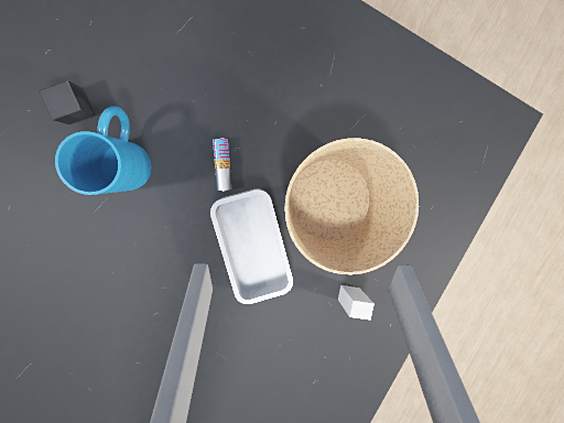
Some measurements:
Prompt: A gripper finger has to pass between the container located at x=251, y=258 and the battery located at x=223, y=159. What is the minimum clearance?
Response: 0.8 cm

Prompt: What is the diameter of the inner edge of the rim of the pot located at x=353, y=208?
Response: 14.8 cm

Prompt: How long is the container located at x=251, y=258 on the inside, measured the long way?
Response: 13.7 cm

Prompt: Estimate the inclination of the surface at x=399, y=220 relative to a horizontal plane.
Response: 83°

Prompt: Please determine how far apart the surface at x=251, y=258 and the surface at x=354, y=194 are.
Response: 17.8 cm

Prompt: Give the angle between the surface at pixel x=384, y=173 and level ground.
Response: 82°

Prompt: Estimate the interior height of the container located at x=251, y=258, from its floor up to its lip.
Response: 3.6 cm

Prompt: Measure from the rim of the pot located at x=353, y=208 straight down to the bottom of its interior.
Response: 10.5 cm

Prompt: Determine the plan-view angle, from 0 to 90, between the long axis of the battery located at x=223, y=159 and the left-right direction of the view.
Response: 87°

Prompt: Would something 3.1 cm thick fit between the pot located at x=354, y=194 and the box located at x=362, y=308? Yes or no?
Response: yes

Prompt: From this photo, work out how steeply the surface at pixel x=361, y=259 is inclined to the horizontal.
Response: 83°

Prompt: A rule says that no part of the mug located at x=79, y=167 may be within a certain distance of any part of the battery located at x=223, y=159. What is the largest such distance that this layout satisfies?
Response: 8.9 cm

